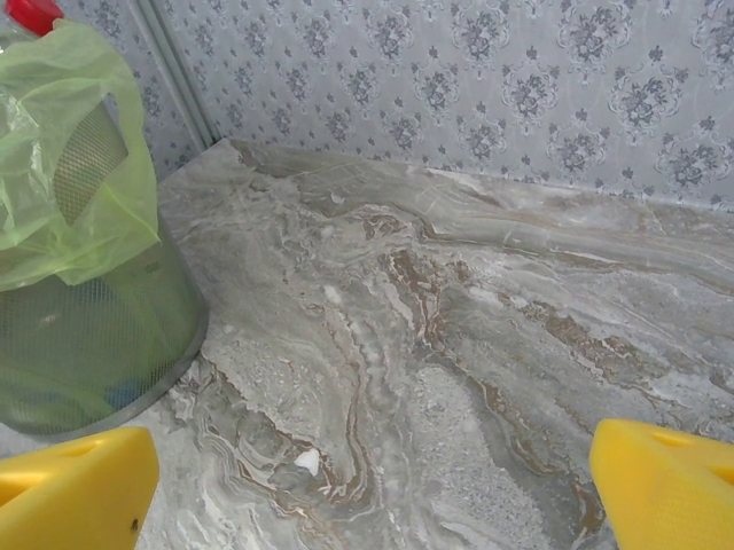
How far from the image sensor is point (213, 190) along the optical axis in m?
0.691

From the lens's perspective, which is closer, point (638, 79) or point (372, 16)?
point (638, 79)

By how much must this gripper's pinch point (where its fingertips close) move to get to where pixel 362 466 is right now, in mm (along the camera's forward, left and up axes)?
(243, 5, -109)

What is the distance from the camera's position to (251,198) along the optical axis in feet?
2.130

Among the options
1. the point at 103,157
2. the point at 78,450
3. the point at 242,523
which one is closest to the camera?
the point at 78,450

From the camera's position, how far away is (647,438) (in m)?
0.078

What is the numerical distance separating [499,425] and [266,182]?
49.2 cm

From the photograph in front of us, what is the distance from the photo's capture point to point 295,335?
445mm

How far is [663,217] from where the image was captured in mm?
467

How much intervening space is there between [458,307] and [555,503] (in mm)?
186

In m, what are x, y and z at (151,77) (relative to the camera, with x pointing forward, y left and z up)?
(0.761, 0.371, 0.340)

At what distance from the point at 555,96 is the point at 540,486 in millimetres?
403

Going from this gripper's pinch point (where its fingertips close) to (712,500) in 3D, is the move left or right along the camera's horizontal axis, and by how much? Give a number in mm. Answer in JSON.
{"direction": "right", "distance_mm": 46}

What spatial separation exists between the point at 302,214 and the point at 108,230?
319 millimetres

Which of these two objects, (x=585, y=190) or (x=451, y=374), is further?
(x=585, y=190)

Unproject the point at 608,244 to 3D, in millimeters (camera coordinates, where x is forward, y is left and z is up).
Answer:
(453, -244, 31)

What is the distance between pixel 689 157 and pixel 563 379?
0.295 m

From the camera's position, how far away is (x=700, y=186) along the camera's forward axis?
47.5 centimetres

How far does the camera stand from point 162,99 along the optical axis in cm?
78.5

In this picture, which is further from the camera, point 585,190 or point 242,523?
point 585,190

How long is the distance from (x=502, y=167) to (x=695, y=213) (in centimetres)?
22.1

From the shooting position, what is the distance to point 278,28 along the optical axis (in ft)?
2.060

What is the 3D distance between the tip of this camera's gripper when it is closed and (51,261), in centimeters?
26.6

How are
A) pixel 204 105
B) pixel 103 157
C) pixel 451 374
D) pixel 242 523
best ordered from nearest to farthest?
pixel 103 157 < pixel 242 523 < pixel 451 374 < pixel 204 105

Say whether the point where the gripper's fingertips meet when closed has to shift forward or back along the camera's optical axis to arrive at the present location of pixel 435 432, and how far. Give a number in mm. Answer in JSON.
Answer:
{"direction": "forward", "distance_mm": 252}

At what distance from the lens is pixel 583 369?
1.178ft

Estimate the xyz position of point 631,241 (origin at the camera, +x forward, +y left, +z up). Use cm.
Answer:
(45.1, -26.7, 3.5)
